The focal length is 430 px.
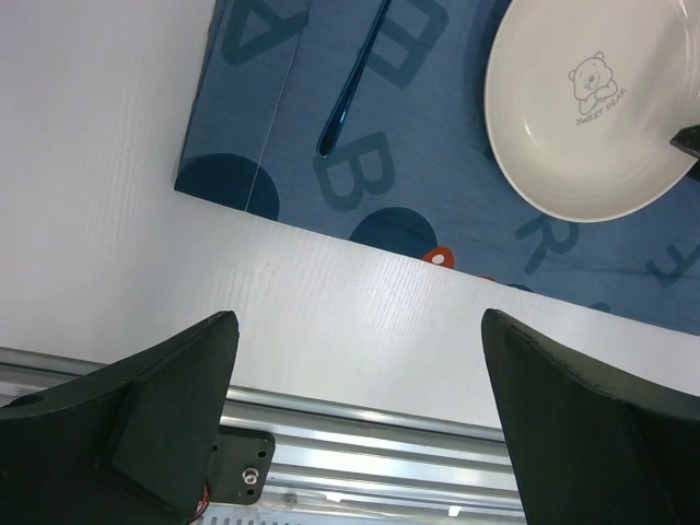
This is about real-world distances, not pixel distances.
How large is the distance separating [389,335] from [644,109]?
10.57 inches

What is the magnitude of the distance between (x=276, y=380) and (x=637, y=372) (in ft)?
1.176

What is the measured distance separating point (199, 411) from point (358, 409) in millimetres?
280

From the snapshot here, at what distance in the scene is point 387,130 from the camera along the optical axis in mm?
303

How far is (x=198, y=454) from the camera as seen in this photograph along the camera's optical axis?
0.373 ft

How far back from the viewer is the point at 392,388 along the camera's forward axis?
375 mm

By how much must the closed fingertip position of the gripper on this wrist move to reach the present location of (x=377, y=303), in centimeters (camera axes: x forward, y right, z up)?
(19.6, 1.7, -1.3)

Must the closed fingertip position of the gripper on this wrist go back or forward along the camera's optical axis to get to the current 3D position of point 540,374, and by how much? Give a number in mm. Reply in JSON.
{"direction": "back", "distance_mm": 50}

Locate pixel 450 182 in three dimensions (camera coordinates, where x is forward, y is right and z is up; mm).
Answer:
(322, 71, 61)

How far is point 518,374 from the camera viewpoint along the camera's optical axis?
11.4cm

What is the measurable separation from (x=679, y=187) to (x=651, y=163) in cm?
5.0

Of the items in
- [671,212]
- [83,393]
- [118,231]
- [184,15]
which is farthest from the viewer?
[671,212]

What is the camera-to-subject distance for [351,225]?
0.317 m

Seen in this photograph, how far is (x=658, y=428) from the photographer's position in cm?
6.0

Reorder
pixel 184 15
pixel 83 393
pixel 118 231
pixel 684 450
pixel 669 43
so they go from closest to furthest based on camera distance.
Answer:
pixel 684 450 < pixel 83 393 < pixel 184 15 < pixel 118 231 < pixel 669 43

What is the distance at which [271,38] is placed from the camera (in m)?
0.271

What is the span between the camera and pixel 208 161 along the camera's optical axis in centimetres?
28.5

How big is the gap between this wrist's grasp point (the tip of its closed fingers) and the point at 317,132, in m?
0.183

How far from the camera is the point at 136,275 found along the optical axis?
302 mm

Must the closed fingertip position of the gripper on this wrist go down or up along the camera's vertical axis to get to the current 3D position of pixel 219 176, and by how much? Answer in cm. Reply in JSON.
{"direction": "up", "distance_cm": 7.8}

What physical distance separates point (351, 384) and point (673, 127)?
0.333m

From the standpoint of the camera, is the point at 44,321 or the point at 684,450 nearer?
the point at 684,450

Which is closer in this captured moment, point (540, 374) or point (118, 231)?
point (540, 374)

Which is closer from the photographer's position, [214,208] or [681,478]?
[681,478]

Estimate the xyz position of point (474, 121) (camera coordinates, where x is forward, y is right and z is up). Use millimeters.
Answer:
(311, 87, 103)

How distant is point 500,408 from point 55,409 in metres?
0.113

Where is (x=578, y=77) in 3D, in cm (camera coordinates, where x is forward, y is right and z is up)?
(31.3, 16.5, 13.8)
